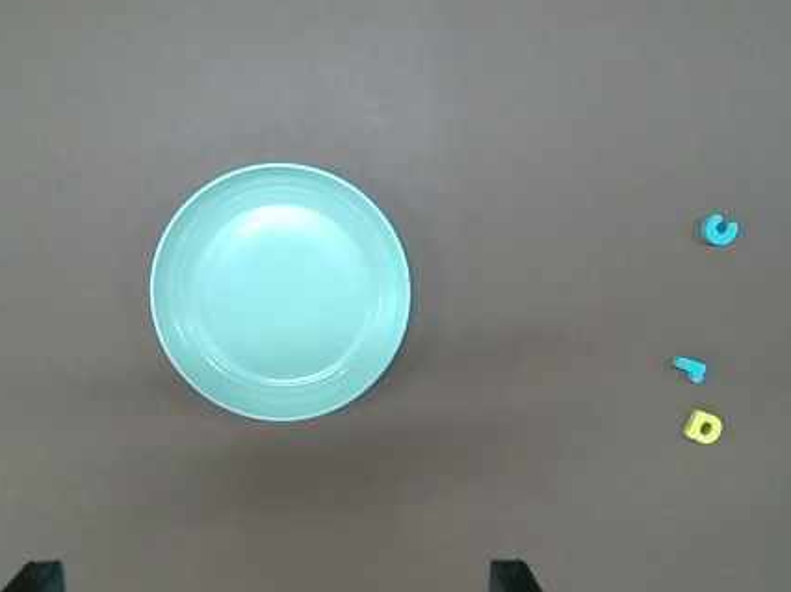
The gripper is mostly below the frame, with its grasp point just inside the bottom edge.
State the lateral offset of the green plate @ 279,277 with respect to the gripper tips. Measure in centimetres. Return JSON. Positive means right. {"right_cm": -3}
In the wrist cam, what up/down offset separates the end effector's pointing axis from the green plate @ 279,277, in centimetres? Return JSON. Count up as positive. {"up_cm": 5}
how far forward along the tool axis is the green plate @ 279,277 relative to the finger tips
Measure in centimetres. Return JSON. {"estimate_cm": 41}
